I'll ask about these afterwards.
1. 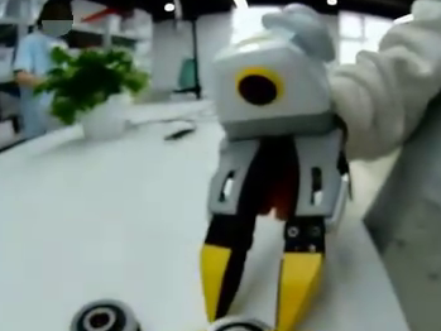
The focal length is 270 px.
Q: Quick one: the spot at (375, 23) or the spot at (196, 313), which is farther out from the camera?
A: spot at (375, 23)
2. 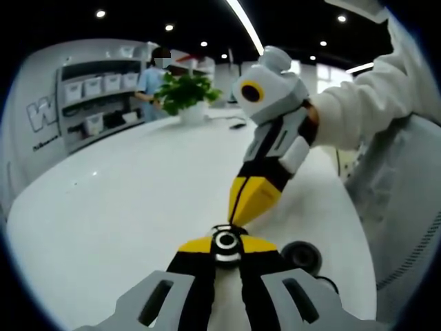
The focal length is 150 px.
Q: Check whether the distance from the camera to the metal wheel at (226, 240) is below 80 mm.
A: No.
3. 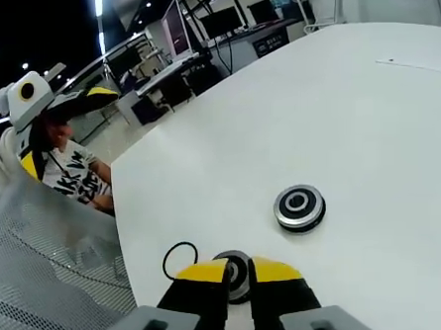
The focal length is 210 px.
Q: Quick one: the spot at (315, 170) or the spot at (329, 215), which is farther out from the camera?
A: spot at (315, 170)
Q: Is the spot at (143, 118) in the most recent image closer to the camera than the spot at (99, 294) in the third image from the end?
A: No.
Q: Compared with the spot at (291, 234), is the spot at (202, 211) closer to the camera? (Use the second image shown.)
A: No.
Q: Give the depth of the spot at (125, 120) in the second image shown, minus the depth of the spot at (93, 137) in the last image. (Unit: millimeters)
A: -2474
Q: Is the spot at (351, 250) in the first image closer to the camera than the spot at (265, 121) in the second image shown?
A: No.
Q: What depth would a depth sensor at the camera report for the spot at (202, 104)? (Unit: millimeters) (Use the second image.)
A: 729
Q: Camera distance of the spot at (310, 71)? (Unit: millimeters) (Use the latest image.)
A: 400
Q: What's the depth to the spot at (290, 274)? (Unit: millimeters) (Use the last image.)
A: 83
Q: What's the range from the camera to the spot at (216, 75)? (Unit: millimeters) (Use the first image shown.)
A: 153
